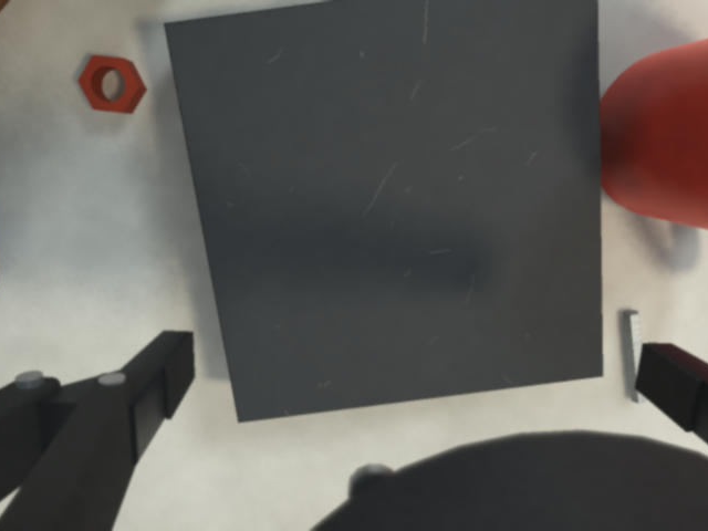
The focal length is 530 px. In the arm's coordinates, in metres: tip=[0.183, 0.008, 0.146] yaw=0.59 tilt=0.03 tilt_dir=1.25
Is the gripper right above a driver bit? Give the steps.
Driver bit: at (633, 351)
Going straight down, the gripper lands at: (387, 293)
Error right in the picture ≈ 0.111 m
Error up in the picture ≈ -0.031 m
Picture right, in the arm's axes = (cos(yaw), sin(yaw)) = (cos(0.59), sin(0.59)) = (0.831, 0.556)
Picture up, in the arm's axes = (-sin(yaw), cos(yaw)) = (-0.556, 0.831)
Move = error right · picture right + error up · picture up = 0.111 · (0.831, 0.556) + (-0.031) · (-0.556, 0.831) = (0.109, 0.036) m
New position = tip + move = (0.183, 0.008) + (0.109, 0.036) = (0.292, 0.044) m
Distance to move = √(0.109² + 0.036²) = 0.115 m
Lined up (within 0.02 m)? 0.115 ≥ 0.02, so no
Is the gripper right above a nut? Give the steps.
Nut: at (96, 77)
Going straight down, the gripper lands at: (387, 293)
Error right in the picture ≈ -0.109 m
Error up in the picture ≈ 0.073 m
Picture right, in the arm's axes = (cos(yaw), sin(yaw)) = (cos(0.59), sin(0.59)) = (0.831, 0.556)
Picture up, in the arm's axes = (-sin(yaw), cos(yaw)) = (-0.556, 0.831)
Move = error right · picture right + error up · picture up = -0.109 · (0.831, 0.556) + 0.073 · (-0.556, 0.831) = (-0.131, 0.000) m
New position = tip + move = (0.183, 0.008) + (-0.131, 0.000) = (0.052, 0.008) m
Distance to move = √((-0.131)² + 0.000²) = 0.131 m
Lined up (within 0.02 m)? 0.131 ≥ 0.02, so no
